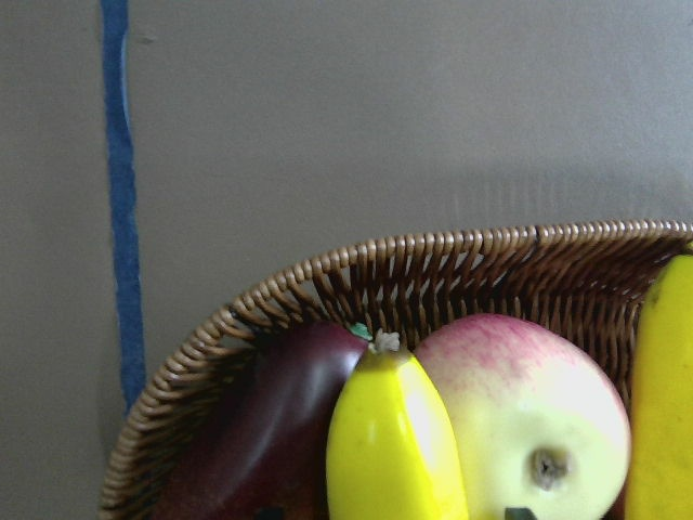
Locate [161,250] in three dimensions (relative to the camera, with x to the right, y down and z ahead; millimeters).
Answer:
(-75, -3, 201)

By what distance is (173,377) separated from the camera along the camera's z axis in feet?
0.543

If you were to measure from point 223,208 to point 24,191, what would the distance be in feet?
0.242

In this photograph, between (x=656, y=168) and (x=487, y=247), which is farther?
(x=656, y=168)

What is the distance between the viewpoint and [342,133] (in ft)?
0.673

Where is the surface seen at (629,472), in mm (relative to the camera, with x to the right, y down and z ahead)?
(95, 72, 168)

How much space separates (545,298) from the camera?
21.9 cm

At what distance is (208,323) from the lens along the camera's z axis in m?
0.165

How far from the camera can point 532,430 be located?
0.500ft

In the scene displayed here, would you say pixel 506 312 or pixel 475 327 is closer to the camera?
pixel 475 327

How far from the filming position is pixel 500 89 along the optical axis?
0.698ft

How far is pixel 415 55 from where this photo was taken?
20.5cm

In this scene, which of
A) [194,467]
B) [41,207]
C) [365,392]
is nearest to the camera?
[365,392]

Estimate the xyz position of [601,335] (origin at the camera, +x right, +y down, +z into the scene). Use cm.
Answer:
(11.8, 3.6, 23.2)

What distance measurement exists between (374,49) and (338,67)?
16 mm

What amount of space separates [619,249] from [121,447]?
0.195 meters

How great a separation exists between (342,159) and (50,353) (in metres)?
0.141

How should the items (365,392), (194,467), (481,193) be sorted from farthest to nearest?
(481,193)
(194,467)
(365,392)

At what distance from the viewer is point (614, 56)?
219 millimetres

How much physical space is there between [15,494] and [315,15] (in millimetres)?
231

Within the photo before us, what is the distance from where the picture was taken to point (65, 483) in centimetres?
21.0

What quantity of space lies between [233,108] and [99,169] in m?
0.056

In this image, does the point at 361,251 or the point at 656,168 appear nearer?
the point at 361,251
